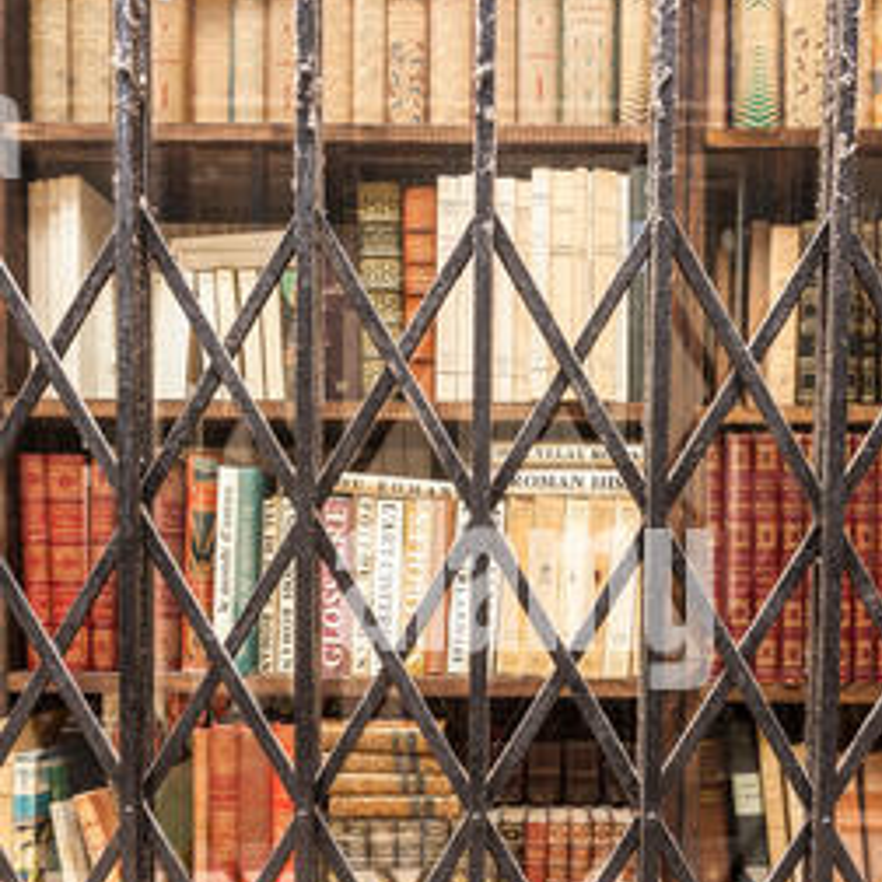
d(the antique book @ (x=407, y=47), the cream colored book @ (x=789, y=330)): 0.48 m.
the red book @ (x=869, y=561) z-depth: 1.42 m.
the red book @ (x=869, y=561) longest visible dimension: 0.25 m.
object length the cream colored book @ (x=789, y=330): 0.18 m.
